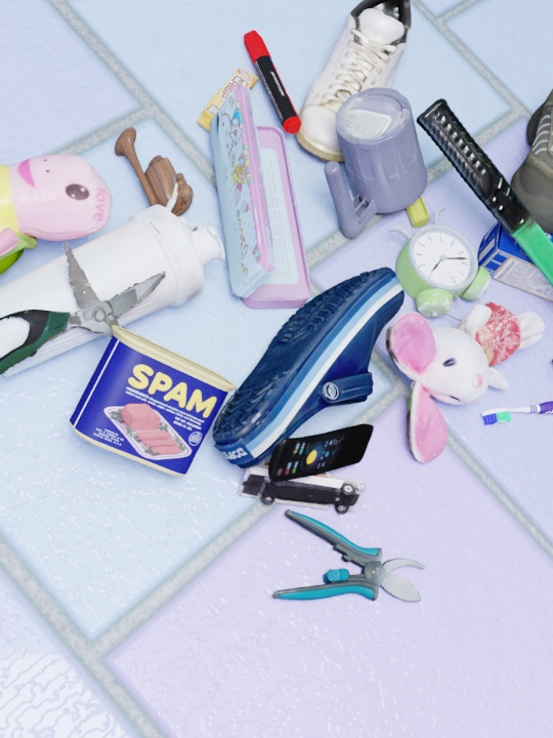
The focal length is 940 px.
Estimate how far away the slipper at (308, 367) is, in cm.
88.1
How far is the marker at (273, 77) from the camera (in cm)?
103.3
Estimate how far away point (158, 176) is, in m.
0.919
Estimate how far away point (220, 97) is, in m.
1.010
